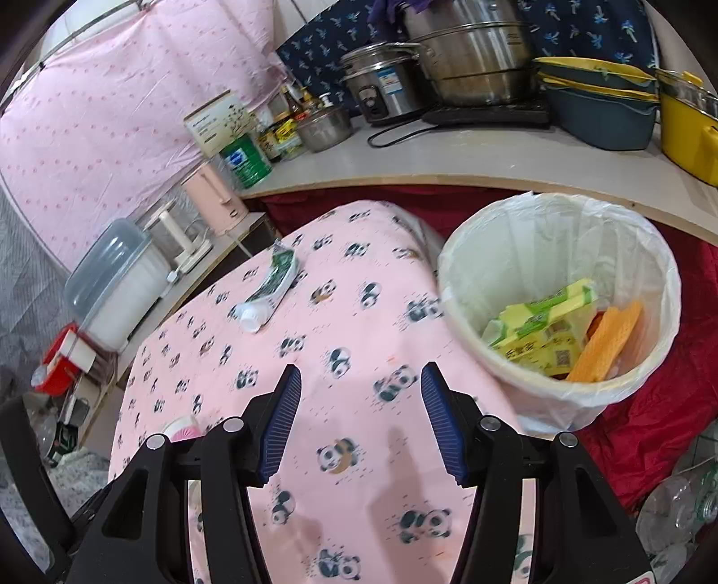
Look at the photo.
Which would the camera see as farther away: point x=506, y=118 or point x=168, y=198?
Point x=168, y=198.

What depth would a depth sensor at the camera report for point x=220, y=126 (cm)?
73.1 centimetres.

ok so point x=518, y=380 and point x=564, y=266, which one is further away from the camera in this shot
Point x=564, y=266.

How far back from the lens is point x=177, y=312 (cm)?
55.3 centimetres.

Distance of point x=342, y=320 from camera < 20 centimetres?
No.

